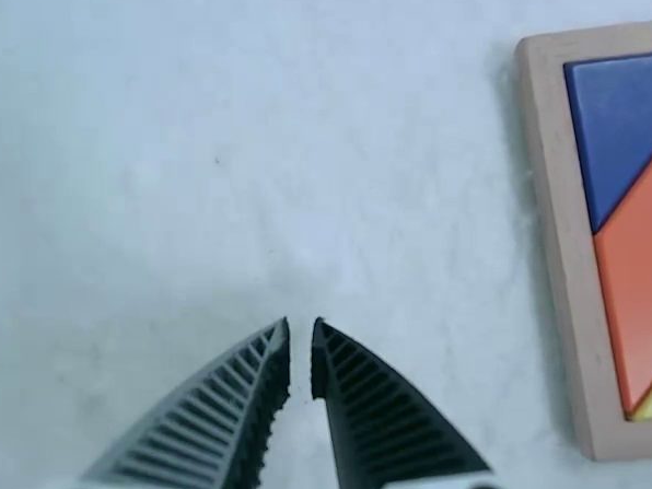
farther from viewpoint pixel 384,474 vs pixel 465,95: Pixel 465,95
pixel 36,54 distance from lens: 6.1 inches
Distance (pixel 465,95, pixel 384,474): 4.5 inches
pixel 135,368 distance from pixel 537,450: 4.7 inches
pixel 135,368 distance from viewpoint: 5.8 inches
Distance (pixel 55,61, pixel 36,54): 0.3 inches
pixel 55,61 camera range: 6.1 inches
